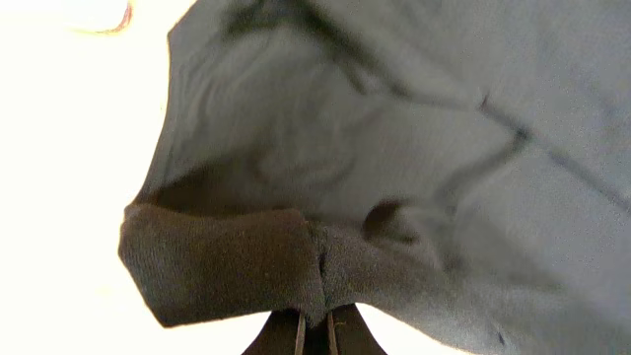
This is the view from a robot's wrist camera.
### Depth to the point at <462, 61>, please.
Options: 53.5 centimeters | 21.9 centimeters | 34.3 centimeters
21.9 centimeters

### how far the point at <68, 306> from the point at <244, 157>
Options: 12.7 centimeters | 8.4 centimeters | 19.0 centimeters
19.0 centimeters

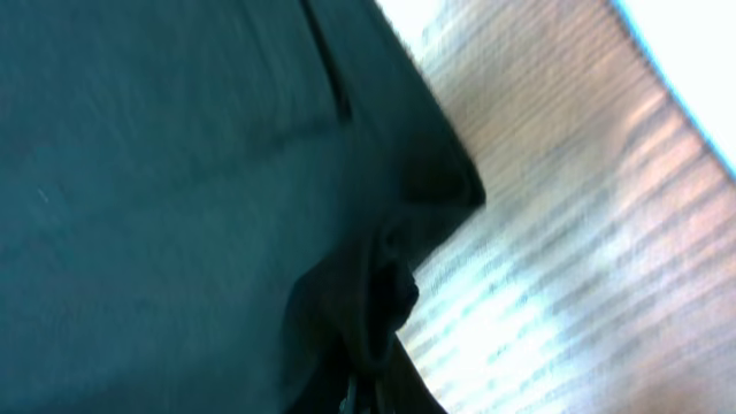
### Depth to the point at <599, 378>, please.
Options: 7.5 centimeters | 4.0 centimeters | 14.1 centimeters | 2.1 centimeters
14.1 centimeters

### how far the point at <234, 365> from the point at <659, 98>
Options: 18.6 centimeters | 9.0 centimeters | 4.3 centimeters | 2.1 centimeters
18.6 centimeters

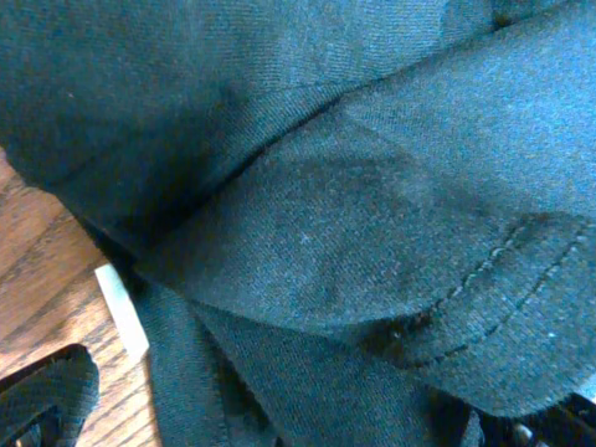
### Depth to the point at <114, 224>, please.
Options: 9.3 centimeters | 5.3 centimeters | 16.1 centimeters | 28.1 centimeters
9.3 centimeters

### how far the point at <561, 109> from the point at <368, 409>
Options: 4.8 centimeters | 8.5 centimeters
8.5 centimeters

